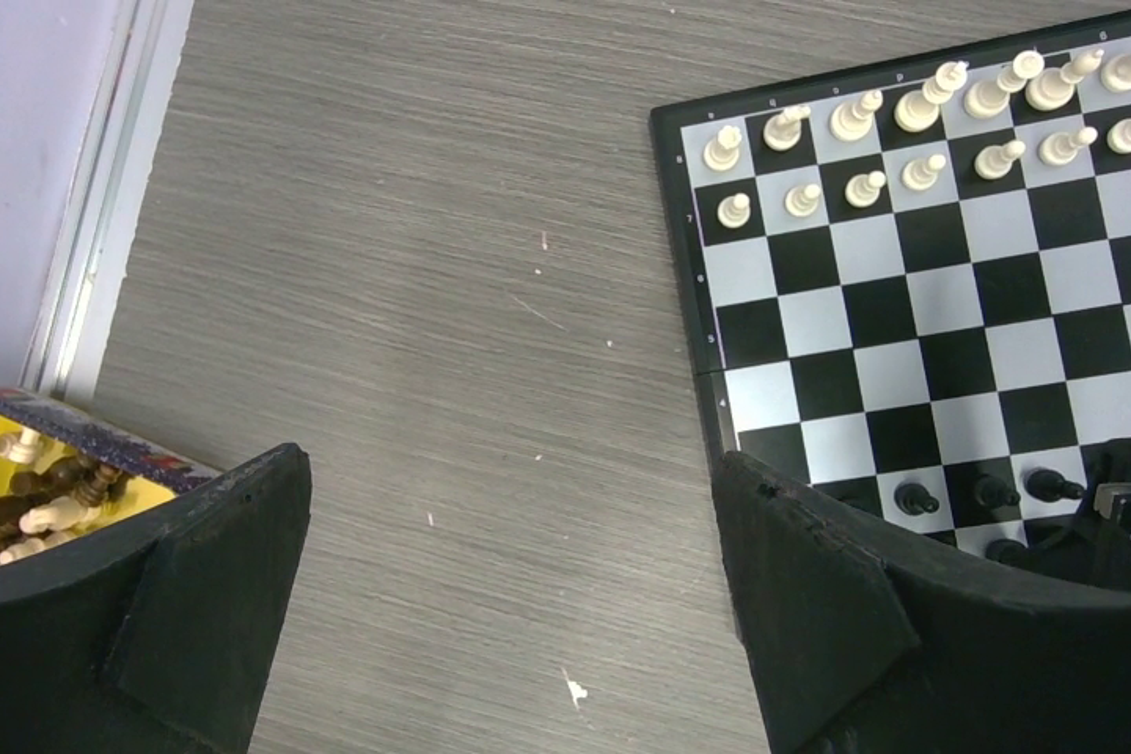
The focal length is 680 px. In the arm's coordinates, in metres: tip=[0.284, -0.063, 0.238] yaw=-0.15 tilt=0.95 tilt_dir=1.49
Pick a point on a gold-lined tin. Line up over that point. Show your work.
Gold-lined tin: pixel (60, 432)
Spot straight below the gripper: (553, 446)
Error right in the image ≈ -0.256 m
Error up in the image ≈ 0.007 m
Image right, in the arm's axes = (cos(yaw), sin(yaw)) = (cos(-0.15), sin(-0.15)) = (0.989, -0.149)
Image up, in the arm's axes = (-sin(yaw), cos(yaw)) = (0.149, 0.989)
Move = error right × image right + error up × image up = -0.256 × (0.989, -0.149) + 0.007 × (0.149, 0.989) = (-0.252, 0.045) m
New position = tip + move = (0.284, -0.063) + (-0.252, 0.045) = (0.032, -0.018) m
Distance to move = √((-0.252)² + 0.045²) = 0.256 m
Lined up already (within 0.02 m)? 0.256 ≥ 0.02, so no
